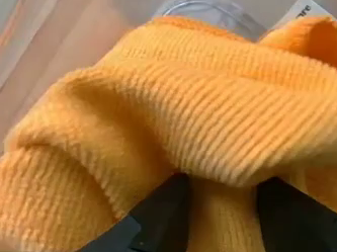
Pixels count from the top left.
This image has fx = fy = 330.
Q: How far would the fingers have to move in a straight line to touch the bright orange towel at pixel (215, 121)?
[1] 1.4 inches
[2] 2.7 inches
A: 1
